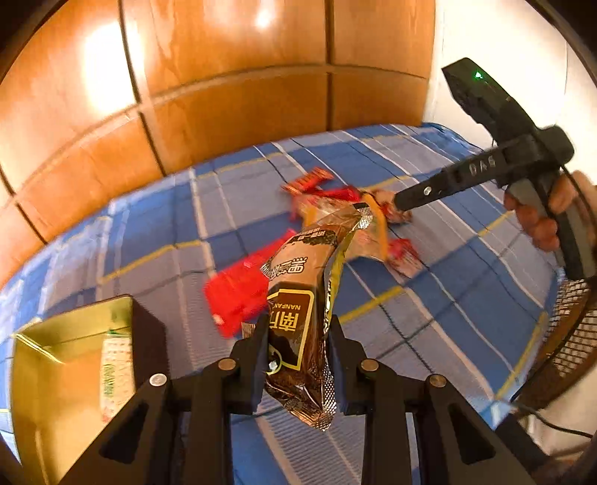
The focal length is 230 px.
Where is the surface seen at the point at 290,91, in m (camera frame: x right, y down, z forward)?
(-0.012, -0.351, 0.383)

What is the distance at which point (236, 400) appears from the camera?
0.201 ft

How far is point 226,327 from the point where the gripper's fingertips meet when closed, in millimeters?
88

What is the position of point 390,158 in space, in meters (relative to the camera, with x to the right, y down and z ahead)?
(0.177, -0.193, 0.378)

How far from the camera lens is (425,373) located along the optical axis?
0.152 m

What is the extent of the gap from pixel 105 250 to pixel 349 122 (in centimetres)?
58.7

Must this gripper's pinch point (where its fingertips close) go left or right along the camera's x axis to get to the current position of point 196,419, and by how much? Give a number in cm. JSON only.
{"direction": "left", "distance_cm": 2.7}

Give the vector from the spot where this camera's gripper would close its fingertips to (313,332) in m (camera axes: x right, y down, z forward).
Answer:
(0.008, -0.003, -0.035)

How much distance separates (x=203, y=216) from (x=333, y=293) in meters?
0.245

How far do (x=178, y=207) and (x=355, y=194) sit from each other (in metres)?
0.255

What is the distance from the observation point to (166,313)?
20.0 cm

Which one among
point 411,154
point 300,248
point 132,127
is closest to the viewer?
point 300,248

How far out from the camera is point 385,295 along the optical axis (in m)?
0.207

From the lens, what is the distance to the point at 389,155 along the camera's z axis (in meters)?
0.386

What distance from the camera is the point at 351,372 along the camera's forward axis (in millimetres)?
72

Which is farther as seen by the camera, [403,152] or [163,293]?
[403,152]

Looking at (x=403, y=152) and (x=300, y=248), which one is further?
(x=403, y=152)

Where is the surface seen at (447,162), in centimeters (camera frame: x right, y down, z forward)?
(32.6, -21.1, 38.2)

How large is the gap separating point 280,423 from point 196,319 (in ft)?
0.394

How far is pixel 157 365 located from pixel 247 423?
8.6cm

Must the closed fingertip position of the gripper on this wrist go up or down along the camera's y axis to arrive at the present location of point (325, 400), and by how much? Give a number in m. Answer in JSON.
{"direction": "down", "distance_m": 0.030}

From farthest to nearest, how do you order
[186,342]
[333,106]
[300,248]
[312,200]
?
[333,106] → [312,200] → [186,342] → [300,248]

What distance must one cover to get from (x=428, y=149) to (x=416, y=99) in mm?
265

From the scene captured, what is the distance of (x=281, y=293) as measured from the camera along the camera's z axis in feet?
0.356

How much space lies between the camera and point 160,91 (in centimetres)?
27.2

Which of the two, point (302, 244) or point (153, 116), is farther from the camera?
point (153, 116)

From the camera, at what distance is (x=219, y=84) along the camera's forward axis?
31.5cm
